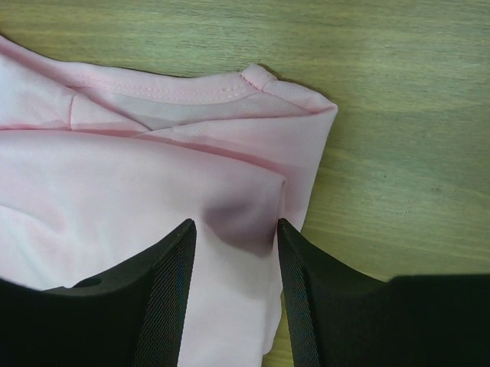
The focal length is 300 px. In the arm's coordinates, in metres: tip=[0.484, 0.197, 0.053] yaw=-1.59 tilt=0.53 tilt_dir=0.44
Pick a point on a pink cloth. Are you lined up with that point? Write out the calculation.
Pink cloth: at (115, 154)
Where the gripper would land: (239, 216)
Gap right in the image ~ -0.071 m
Gap up in the image ~ 0.029 m
Image right, in the arm's axes = (cos(yaw), sin(yaw)) = (cos(-1.59), sin(-1.59)) = (-0.019, -1.000)
Image up, in the arm's axes = (-sin(yaw), cos(yaw)) = (1.000, -0.019)
Move = gap right * image right + gap up * image up = -0.071 * (-0.019, -1.000) + 0.029 * (1.000, -0.019) = (0.030, 0.070) m
Target = tip + move = (0.484, 0.197) + (0.030, 0.070) = (0.514, 0.267) m
Distance to move = sqrt(0.030**2 + 0.070**2) = 0.076 m
Lined up (within 0.02 m)? 0.076 >= 0.02, so no
